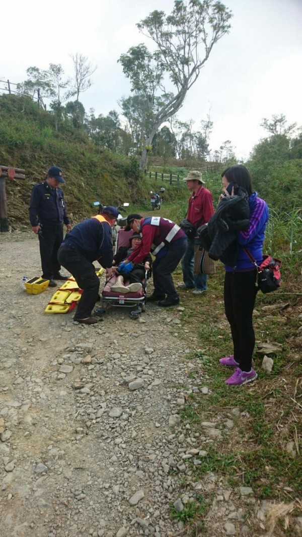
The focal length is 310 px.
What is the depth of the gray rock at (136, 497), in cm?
185.3
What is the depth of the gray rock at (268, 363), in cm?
276.0
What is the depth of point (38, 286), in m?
4.883
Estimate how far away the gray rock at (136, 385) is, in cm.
282.0
